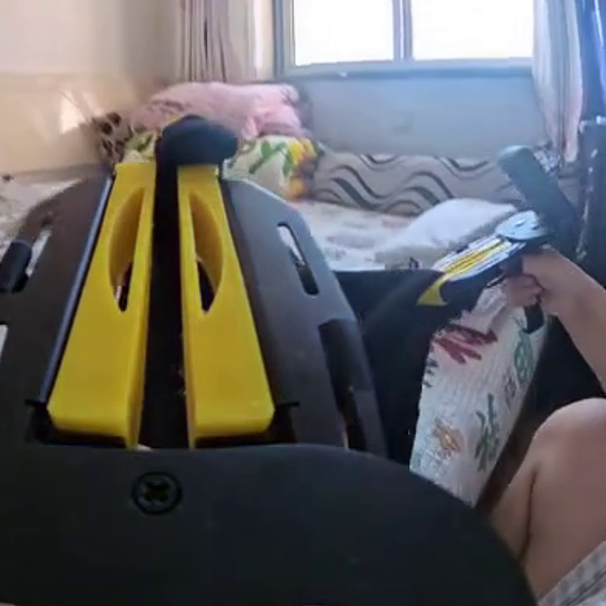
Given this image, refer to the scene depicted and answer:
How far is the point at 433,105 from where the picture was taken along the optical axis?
1.987 m

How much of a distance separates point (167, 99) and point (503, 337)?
2.034 m

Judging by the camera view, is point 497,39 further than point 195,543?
Yes

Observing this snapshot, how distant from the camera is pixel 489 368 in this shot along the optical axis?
33.36 inches

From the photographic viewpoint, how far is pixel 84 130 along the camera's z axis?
235.9 cm

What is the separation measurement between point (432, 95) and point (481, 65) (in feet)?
0.932

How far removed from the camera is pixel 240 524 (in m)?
0.055

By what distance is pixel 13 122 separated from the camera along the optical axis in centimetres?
196.0

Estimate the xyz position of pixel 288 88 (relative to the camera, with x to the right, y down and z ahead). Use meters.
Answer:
(-0.038, -1.138, 2.179)

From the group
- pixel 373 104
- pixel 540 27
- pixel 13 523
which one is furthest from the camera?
pixel 373 104

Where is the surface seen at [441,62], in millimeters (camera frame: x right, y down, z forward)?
(769, -1124, 1968)

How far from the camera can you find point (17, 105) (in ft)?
6.411

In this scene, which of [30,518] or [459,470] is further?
[459,470]

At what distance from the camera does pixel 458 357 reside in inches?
33.89

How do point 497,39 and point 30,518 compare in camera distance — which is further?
point 497,39

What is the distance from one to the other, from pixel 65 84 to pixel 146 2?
0.919 metres

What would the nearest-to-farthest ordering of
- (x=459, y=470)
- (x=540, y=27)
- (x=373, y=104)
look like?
(x=459, y=470)
(x=540, y=27)
(x=373, y=104)

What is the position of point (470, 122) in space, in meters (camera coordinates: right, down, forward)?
(0.833, -0.770, 1.917)

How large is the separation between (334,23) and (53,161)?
6.463 ft

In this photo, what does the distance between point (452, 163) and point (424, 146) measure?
0.391 metres

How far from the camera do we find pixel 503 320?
3.101 ft

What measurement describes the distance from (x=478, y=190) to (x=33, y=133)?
239.2 cm

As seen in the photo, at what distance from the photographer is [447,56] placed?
2.021 m
